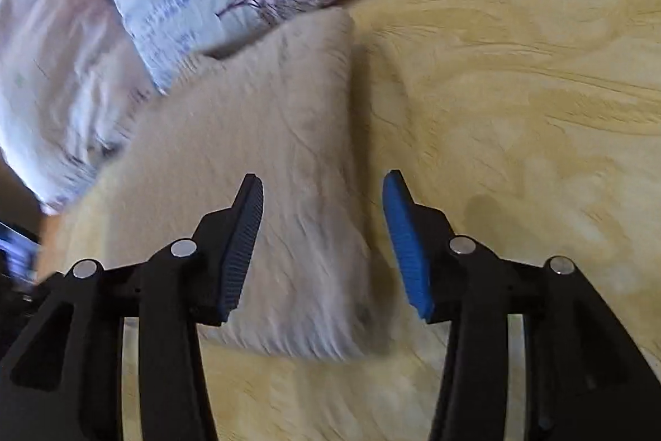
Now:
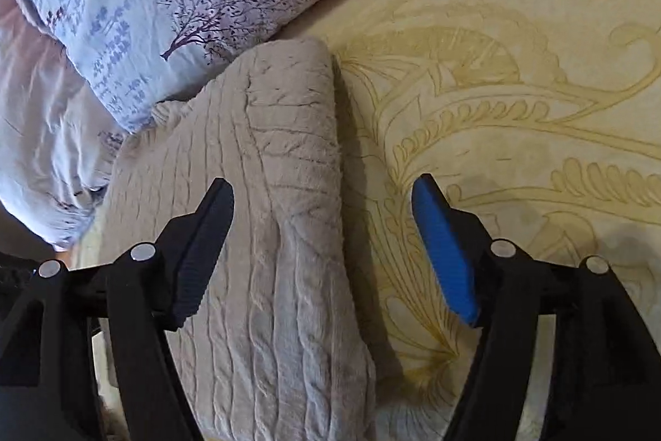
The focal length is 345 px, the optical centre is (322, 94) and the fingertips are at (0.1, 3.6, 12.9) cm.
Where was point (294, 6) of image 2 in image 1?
out of view
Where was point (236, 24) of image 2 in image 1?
out of view
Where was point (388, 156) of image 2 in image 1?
[409, 89]
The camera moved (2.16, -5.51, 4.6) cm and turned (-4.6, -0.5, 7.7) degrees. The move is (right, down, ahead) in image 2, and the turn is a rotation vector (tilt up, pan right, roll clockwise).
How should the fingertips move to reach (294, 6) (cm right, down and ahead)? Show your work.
In image 1: out of view, so can't triangulate
Estimated depth ≈ 23.7 cm
Right of the camera ≈ -2.0 cm
Down from the camera ≈ -6.2 cm
From the fingertips = (right, down, depth) - fingertips = (-2.0, -6.2, 23.7) - (0.1, 3.6, 12.9) = (-2.1, -9.8, 10.8) cm
Between the fingers? no
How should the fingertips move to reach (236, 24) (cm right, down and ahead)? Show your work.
In image 1: out of view, so can't triangulate
Estimated depth ≈ 23.9 cm
Right of the camera ≈ -6.2 cm
Down from the camera ≈ -5.1 cm
From the fingertips = (right, down, depth) - fingertips = (-6.2, -5.1, 23.9) - (0.1, 3.6, 12.9) = (-6.3, -8.7, 11.0) cm
Between the fingers? no
